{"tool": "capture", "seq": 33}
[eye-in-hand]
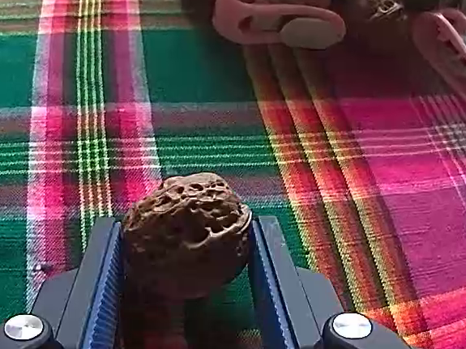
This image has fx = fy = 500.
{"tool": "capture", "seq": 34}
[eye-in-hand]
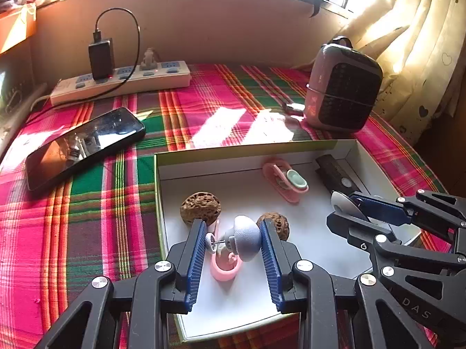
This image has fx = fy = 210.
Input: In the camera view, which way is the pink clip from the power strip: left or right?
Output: right
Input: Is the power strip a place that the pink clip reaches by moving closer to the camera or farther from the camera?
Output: farther
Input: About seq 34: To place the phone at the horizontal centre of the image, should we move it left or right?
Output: right
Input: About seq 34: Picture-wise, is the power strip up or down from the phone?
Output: up
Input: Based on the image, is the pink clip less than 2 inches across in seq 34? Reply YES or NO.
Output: YES
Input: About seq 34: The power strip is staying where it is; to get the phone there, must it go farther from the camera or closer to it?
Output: farther
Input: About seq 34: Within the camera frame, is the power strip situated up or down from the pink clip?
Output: up
